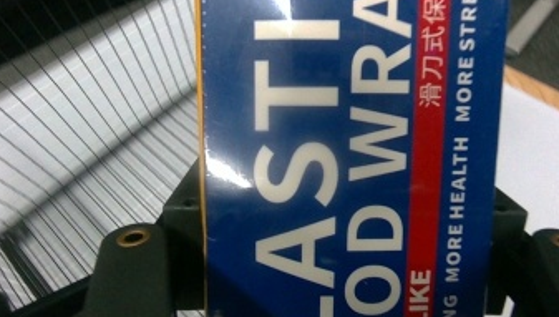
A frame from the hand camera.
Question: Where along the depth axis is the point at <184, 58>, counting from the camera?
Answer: 35.5 centimeters

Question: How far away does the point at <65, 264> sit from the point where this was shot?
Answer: 29.0 centimeters

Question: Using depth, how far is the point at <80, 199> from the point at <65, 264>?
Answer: 5.6 centimeters

